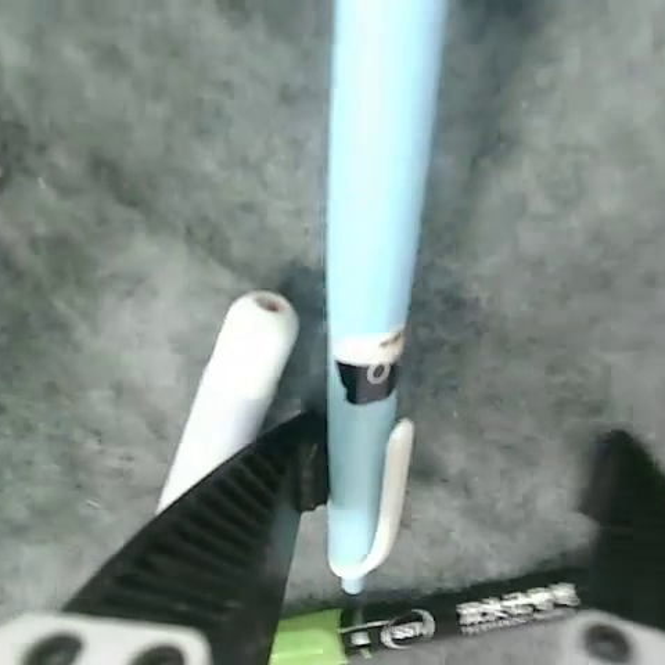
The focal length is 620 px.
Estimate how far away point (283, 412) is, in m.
0.113
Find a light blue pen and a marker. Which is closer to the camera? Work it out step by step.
Light blue pen: at (387, 40), depth: about 6.1 cm
Marker: at (261, 326), depth: about 9.7 cm
Depths: 6.1 < 9.7
Closer to the camera: light blue pen
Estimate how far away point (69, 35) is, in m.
0.084
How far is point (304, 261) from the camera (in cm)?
9.9
